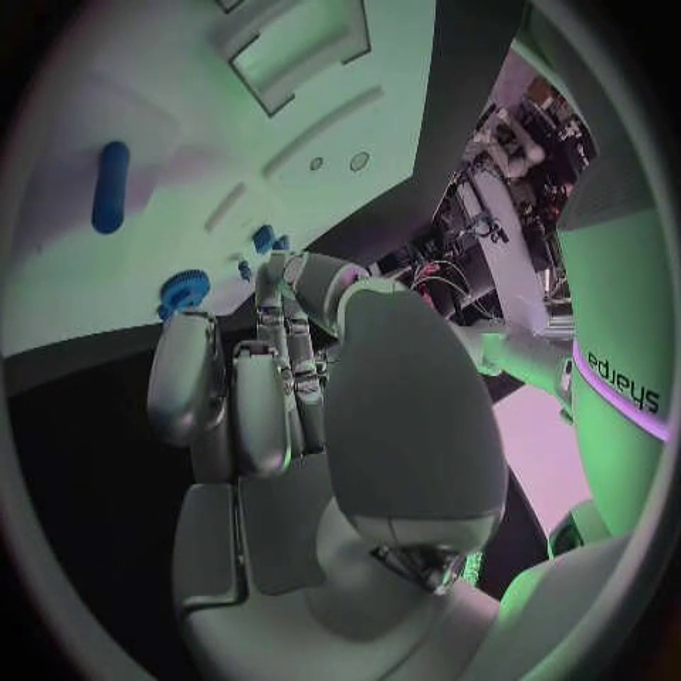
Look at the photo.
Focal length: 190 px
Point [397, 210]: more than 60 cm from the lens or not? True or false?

false

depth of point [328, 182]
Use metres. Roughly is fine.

Maybe 0.18 m.

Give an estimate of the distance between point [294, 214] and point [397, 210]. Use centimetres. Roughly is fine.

My estimate is 24 cm.

